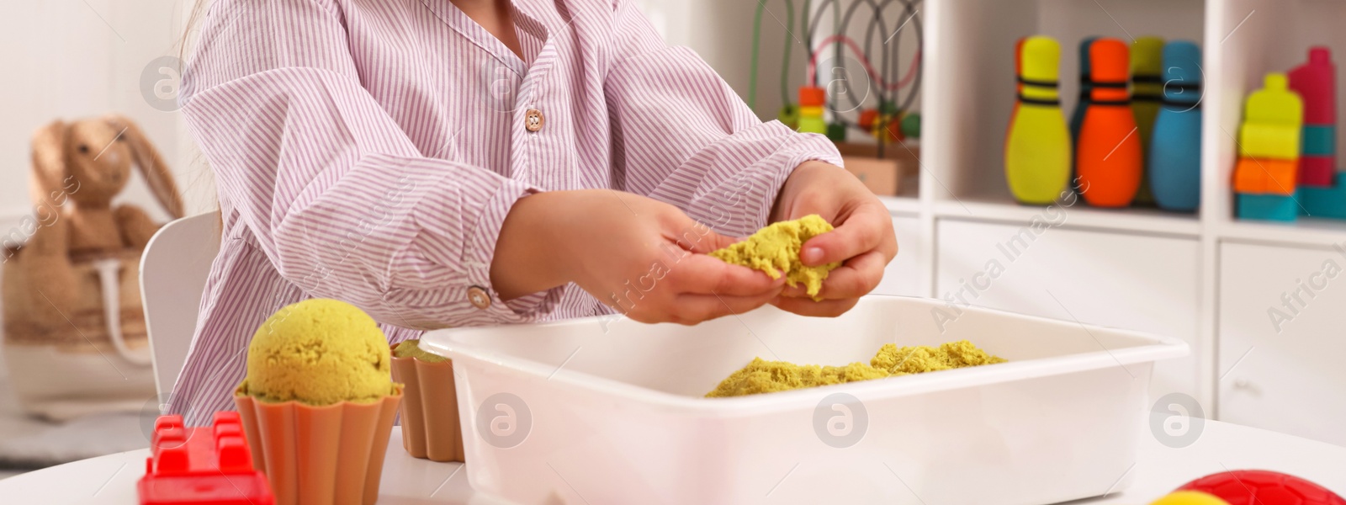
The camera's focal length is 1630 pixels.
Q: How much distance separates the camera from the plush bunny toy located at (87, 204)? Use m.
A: I'd estimate 1.929 meters.
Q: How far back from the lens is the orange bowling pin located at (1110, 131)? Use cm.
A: It's about 180.7 centimeters away.
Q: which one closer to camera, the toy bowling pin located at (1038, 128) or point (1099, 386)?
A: Pretty sure it's point (1099, 386).
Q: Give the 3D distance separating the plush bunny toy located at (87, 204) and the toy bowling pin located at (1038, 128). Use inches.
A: I'd say 43.8 inches.
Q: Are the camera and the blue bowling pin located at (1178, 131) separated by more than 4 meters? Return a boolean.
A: false
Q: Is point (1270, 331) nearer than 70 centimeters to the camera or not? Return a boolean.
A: false
